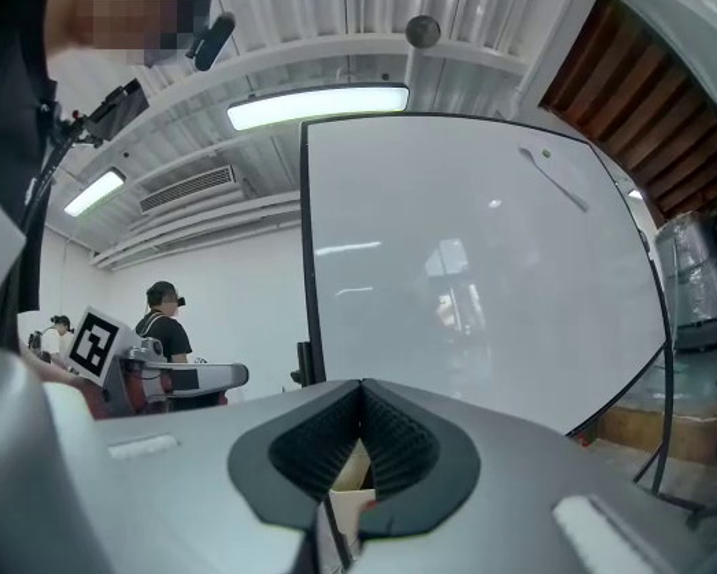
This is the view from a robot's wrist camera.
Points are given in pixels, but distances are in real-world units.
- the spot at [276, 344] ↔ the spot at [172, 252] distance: 214.9 cm
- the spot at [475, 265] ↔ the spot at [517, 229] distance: 16.1 cm
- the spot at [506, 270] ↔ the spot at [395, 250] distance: 23.4 cm
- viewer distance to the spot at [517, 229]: 38.9 cm
